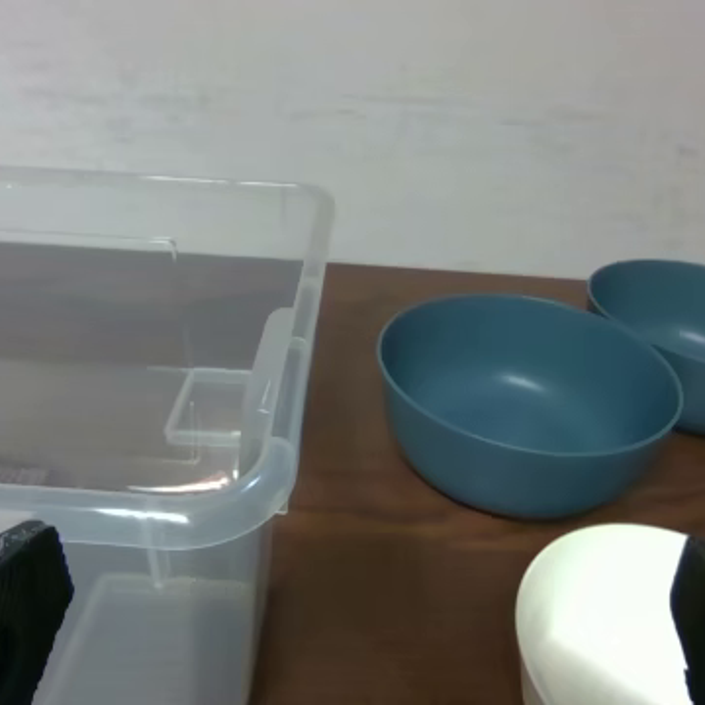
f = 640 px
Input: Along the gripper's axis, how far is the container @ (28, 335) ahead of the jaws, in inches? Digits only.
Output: 12.3
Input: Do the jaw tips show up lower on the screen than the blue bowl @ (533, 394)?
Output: yes
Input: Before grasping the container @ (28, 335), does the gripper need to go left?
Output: yes
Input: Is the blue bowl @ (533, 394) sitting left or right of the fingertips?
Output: right
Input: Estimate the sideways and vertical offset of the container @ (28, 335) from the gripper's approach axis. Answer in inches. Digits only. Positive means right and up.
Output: [-8.7, -3.7]
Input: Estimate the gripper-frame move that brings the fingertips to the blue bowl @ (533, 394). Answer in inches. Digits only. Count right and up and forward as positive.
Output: [4.5, -5.3, 12.0]
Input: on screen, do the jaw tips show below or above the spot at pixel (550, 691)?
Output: above
